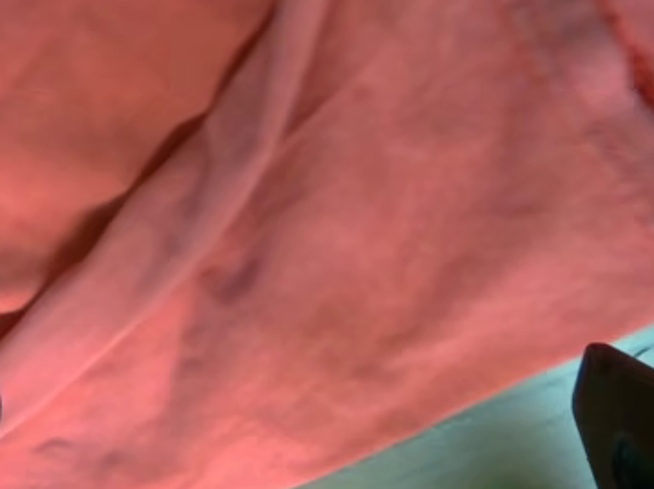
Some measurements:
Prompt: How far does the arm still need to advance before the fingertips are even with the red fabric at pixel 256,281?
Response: 8.2 centimetres

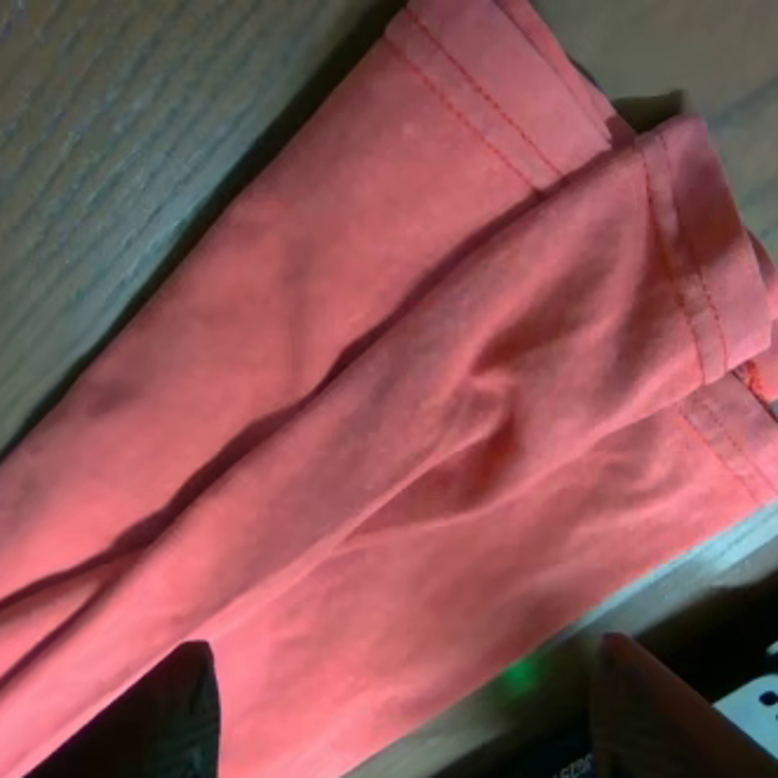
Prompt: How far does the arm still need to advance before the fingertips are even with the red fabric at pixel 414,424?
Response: 10.1 centimetres

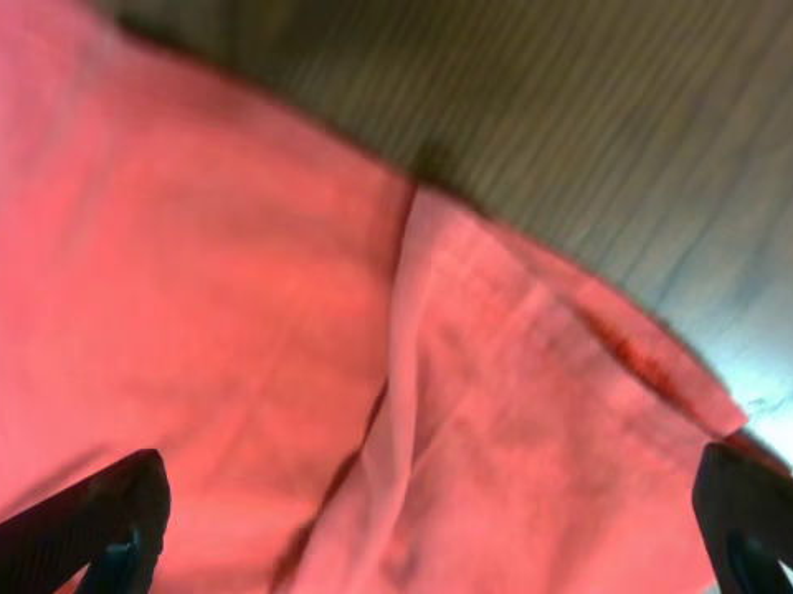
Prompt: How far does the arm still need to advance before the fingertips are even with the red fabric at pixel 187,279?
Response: 12.0 centimetres

